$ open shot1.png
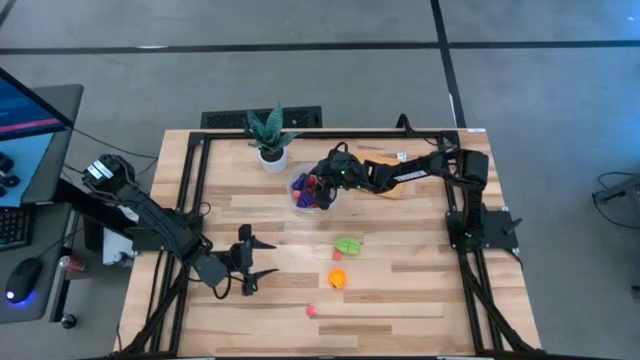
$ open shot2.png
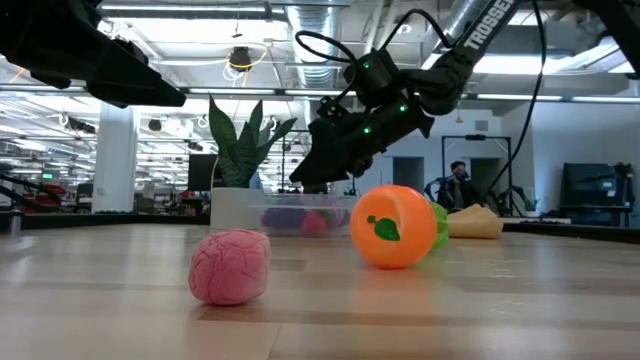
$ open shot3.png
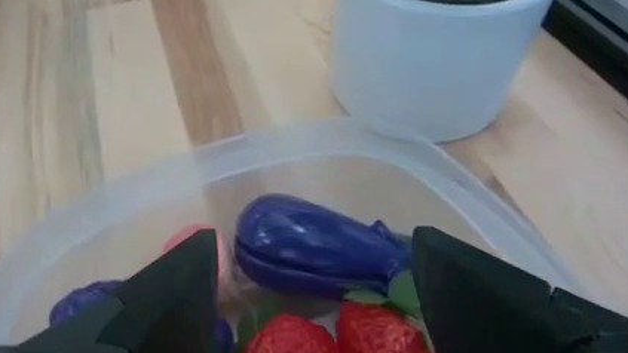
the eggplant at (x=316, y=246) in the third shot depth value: 16.0 cm.
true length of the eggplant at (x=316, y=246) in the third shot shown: 5.6 cm.
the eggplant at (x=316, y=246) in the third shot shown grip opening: 2.9 cm.
